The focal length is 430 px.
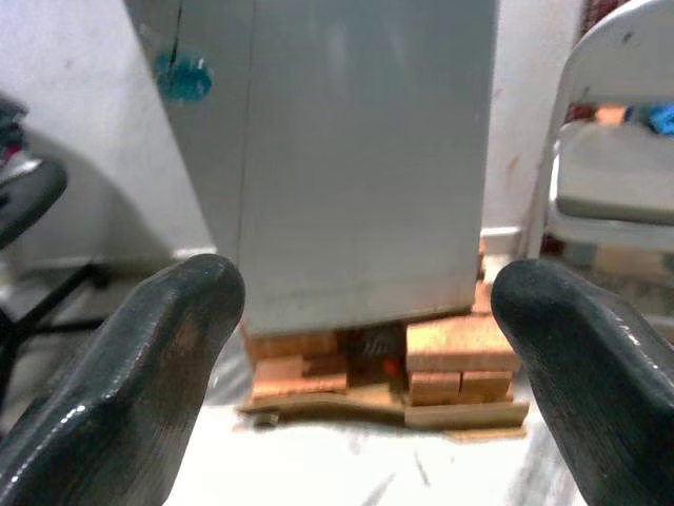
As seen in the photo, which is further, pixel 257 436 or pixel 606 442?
pixel 257 436

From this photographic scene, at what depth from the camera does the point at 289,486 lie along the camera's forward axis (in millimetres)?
824

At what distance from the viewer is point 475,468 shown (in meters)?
0.811

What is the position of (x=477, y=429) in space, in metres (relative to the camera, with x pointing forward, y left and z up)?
(0.863, -0.280, -0.358)

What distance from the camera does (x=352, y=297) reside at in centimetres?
80.1

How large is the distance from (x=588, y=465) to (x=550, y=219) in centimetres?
79.0

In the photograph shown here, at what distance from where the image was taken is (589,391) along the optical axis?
2.76 inches

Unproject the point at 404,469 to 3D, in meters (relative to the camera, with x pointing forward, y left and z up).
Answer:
(0.824, -0.126, -0.419)

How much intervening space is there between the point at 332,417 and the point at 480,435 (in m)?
0.307

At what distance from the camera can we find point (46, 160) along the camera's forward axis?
103.3 cm

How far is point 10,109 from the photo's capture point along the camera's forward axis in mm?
995

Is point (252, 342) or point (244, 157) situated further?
point (252, 342)

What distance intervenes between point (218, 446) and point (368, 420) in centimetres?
32.4

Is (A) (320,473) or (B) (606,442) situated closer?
(B) (606,442)

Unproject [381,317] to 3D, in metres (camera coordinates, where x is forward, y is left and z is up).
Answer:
(0.833, -0.082, -0.126)

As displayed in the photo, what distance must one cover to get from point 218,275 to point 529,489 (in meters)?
0.886

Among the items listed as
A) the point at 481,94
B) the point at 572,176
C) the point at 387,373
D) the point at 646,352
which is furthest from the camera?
the point at 387,373

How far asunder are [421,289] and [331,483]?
1.351ft

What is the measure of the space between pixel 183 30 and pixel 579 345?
0.565 meters

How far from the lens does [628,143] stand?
2.823 ft

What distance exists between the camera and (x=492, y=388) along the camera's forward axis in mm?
834

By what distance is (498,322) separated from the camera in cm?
10.2

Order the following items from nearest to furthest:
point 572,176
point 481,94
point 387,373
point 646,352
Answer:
point 646,352
point 481,94
point 572,176
point 387,373
